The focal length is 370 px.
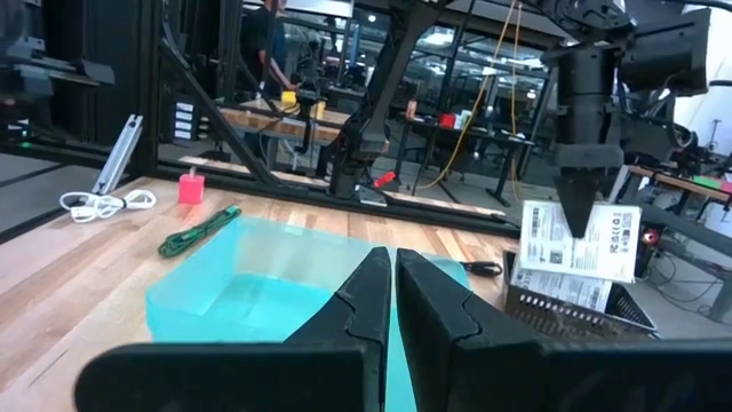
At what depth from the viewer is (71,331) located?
0.977 ft

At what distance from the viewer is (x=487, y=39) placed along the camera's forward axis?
4311mm

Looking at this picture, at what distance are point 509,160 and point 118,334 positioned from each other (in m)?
4.71

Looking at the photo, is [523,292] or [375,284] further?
[523,292]

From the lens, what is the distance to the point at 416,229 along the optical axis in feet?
2.24

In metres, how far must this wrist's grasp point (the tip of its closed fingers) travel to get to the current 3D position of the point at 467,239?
0.60

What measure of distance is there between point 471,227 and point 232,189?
459 millimetres

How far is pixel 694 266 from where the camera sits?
9.656 ft

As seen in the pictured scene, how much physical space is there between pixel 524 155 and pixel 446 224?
14.367 ft

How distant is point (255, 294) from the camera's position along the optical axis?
395 millimetres

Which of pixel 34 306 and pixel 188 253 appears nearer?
pixel 34 306

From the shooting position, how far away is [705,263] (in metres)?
2.90

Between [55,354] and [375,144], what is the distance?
1.683ft

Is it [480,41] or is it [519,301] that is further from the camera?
[480,41]

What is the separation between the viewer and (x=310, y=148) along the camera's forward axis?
1635mm

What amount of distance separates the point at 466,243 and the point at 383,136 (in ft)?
0.79

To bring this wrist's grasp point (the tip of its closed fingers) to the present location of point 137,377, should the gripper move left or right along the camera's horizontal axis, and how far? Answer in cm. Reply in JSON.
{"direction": "left", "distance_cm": 3.1}

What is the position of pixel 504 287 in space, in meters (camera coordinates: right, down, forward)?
(0.167, 0.100, 0.442)

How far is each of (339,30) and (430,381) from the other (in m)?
4.24

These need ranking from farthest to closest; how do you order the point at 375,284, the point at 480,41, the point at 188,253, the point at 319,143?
the point at 480,41
the point at 319,143
the point at 188,253
the point at 375,284

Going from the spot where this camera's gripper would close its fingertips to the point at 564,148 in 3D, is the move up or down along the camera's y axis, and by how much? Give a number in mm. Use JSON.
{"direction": "up", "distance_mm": 72}

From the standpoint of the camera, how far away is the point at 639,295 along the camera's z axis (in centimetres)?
266.4

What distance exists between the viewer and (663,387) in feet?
0.12

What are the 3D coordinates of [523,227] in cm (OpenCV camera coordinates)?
(18.9, 2.8, 44.3)

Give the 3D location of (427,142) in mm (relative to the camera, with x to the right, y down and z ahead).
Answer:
(708, -689, 4211)

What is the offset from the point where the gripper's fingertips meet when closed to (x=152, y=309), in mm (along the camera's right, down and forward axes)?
(-153, 53, 140)

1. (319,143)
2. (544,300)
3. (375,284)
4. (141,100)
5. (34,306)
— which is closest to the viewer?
(375,284)
